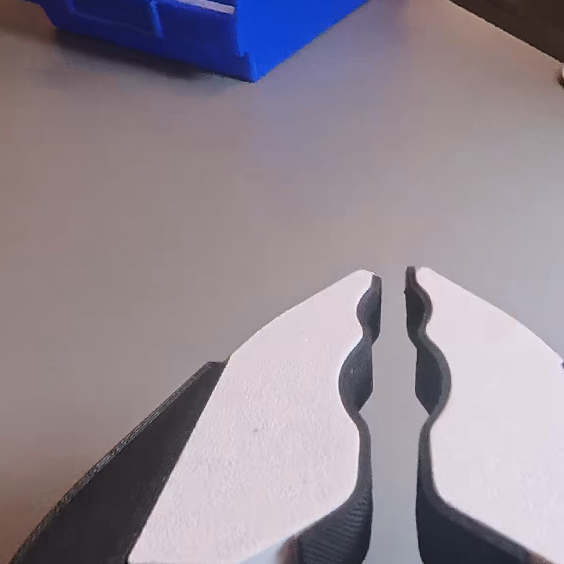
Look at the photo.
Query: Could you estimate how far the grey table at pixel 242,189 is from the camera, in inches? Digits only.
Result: 12.2
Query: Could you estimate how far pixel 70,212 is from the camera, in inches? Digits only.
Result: 12.1
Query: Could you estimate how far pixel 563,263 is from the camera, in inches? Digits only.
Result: 9.6
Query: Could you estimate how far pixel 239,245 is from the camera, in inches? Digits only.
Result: 11.0
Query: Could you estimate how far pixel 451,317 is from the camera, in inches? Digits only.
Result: 4.0
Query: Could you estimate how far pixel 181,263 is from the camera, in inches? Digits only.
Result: 10.8
